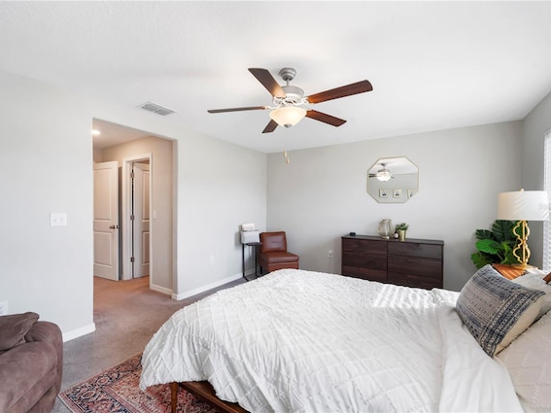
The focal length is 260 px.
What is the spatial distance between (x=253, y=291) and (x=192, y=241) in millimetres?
2068

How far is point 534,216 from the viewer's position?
2.31m

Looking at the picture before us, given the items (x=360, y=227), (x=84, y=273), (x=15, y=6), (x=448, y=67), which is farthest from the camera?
(x=360, y=227)

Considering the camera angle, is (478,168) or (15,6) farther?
(478,168)

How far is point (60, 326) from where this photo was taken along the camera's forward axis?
2.36 m

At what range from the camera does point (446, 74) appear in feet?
7.21

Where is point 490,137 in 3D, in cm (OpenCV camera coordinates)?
(287, -93, 359)

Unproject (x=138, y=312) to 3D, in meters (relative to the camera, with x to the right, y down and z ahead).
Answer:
(-1.71, 1.31, 3.08)

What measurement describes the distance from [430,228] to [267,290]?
3.09 m

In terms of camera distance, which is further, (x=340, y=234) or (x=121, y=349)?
(x=340, y=234)

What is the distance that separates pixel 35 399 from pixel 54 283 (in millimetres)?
1314

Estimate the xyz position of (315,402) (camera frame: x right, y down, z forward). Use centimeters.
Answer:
(16, 81, 106)

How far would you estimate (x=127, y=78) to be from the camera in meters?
2.17

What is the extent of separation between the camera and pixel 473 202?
371 cm

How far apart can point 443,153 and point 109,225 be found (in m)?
5.54

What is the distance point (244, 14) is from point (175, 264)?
3.11 m

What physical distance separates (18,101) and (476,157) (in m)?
5.22

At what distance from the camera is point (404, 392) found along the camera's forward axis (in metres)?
0.98

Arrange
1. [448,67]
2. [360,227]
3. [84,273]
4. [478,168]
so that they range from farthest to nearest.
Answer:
[360,227]
[478,168]
[84,273]
[448,67]

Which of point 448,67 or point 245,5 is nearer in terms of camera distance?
point 245,5

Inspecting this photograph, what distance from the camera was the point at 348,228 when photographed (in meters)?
4.53

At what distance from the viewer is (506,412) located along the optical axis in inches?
34.1

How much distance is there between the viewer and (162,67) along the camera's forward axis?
6.56 ft
